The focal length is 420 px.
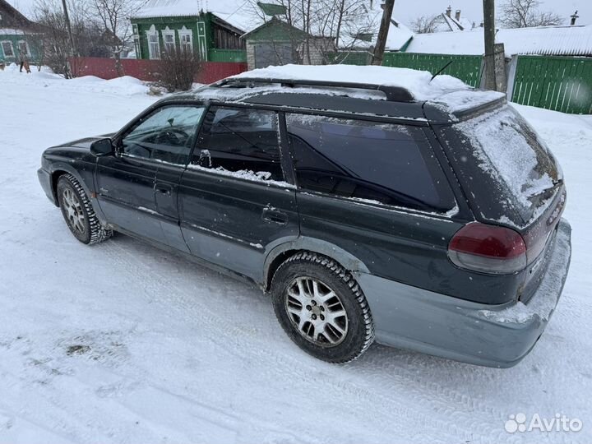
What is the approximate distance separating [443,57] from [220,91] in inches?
563

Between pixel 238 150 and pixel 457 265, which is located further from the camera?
pixel 238 150

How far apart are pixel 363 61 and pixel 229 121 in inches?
748

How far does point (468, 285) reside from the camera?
7.18ft

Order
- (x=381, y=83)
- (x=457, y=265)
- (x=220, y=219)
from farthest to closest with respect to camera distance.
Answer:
(x=220, y=219) > (x=381, y=83) > (x=457, y=265)

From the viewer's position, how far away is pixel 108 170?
12.8ft

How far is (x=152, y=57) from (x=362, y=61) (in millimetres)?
16841

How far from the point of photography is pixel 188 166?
10.8 ft

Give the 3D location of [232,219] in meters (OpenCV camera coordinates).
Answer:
(-0.46, -0.01, 3.04)

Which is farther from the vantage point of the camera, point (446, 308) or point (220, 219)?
point (220, 219)

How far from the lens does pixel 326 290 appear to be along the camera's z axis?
8.93 ft

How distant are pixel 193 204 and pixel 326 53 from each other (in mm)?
16153

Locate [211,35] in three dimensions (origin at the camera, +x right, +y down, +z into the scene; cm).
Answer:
(-540, -1194, 2725)

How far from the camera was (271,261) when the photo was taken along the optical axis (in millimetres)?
2928

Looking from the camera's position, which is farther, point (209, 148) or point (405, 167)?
point (209, 148)

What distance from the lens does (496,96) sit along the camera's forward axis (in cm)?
287

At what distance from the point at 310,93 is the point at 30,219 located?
4.02m

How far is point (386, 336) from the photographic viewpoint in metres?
2.58

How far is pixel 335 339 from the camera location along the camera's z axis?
9.09 ft

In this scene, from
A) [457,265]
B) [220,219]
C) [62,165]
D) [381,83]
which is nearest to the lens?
[457,265]

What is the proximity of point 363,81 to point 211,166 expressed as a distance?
4.09ft

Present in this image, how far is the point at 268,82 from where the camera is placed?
3146 mm

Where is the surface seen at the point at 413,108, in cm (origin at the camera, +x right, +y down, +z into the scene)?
(66, -64, 237)
